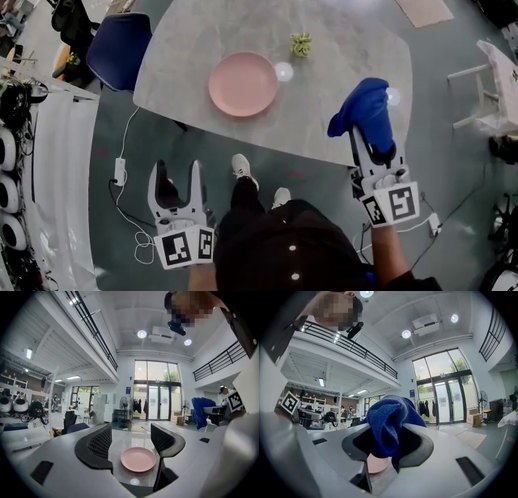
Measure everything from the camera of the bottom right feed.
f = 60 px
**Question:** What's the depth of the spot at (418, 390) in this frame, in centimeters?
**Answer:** roughly 349.6 cm

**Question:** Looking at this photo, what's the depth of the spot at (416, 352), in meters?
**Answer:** roughly 3.518 m

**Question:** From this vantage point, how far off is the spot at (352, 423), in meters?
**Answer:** roughly 1.488 m

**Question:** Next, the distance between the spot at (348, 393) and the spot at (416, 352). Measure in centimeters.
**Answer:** roughly 610.1 cm

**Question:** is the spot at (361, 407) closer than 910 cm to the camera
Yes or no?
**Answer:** yes

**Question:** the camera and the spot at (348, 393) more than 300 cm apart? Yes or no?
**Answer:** yes

